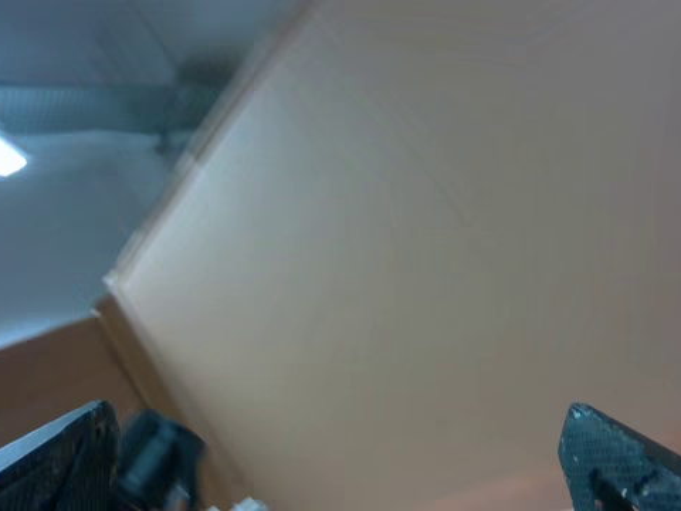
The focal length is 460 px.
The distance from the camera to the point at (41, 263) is 103.1 inches.
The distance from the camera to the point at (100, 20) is 99.8 inches.
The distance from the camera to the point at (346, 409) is 32.8 inches.
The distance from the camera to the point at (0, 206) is 101.0 inches.
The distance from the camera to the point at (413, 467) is 30.9 inches.
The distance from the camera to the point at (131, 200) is 119.7 inches.
